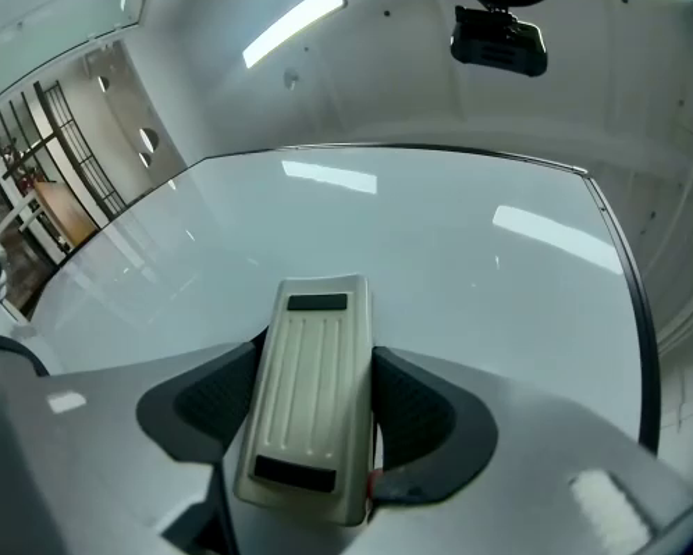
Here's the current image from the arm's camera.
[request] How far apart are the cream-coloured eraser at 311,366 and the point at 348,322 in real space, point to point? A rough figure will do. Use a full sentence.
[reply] The cream-coloured eraser at 311,366 and the point at 348,322 are 2 cm apart.
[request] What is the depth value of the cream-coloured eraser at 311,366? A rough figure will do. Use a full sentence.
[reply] From the viewpoint of this photo, the cream-coloured eraser at 311,366 is 7 cm away.
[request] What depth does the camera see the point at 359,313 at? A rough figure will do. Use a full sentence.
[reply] The distance between the lens and the point at 359,313 is 8 cm.
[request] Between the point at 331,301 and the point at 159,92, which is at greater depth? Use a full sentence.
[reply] Between the point at 331,301 and the point at 159,92, the greater distance from the camera belongs to the point at 159,92.
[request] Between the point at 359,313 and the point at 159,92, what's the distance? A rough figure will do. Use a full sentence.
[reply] The real-world distance between the point at 359,313 and the point at 159,92 is approximately 322 cm.
